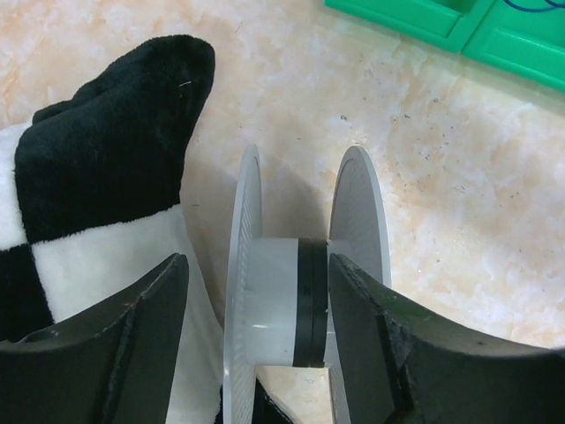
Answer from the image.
what depth is the white spool at (274, 301) at
I need it in centimeters. Answer in JSON.
=> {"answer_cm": 20.3}
what depth is the surface at (542, 33) at
I need it in centimeters. Answer in JSON.
=> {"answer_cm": 34.8}
what depth is the surface at (48, 86) at
I need it in centimeters. Answer in JSON.
=> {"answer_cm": 35.3}
what depth is the surface at (156, 51) at
I need it in centimeters. Answer in JSON.
=> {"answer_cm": 25.6}
what depth is the surface at (40, 245) at
I need it in centimeters. Answer in JSON.
=> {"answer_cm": 18.1}
what depth is the surface at (55, 201) at
I need it in centimeters. Answer in JSON.
=> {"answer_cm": 18.9}
From this vantage point, how far off is the surface at (207, 405) (centimeters)? Answer in JSON.
=> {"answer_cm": 25.4}
